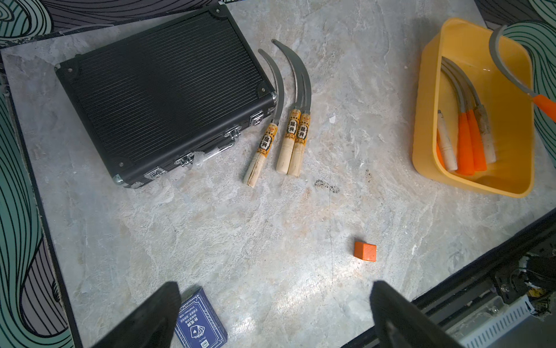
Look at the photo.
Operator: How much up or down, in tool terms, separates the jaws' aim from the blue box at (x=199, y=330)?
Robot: Down: 0.267m
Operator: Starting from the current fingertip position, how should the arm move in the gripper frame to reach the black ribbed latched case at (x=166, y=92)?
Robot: Left: 0.177m / up: 0.060m / forward: 0.284m
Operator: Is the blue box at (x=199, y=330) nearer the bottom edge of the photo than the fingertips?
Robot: Yes
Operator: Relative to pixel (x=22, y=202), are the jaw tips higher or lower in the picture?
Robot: Lower
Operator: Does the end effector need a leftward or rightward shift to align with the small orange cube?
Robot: Right
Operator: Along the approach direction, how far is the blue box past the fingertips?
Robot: Approximately 0.118m
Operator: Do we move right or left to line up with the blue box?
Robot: Left
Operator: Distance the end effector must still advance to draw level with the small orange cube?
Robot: Approximately 0.214m
